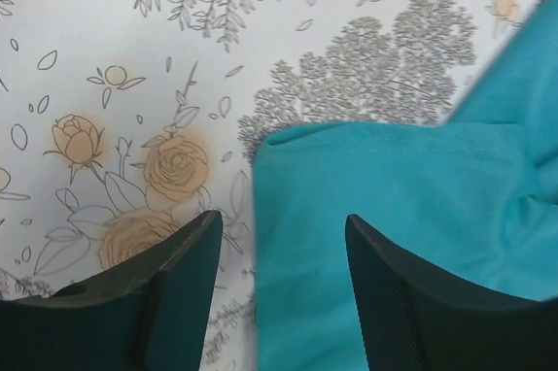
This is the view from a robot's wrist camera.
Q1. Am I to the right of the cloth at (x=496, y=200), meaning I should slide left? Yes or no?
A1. No

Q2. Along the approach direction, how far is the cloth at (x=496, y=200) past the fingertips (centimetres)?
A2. Around 3.3 cm

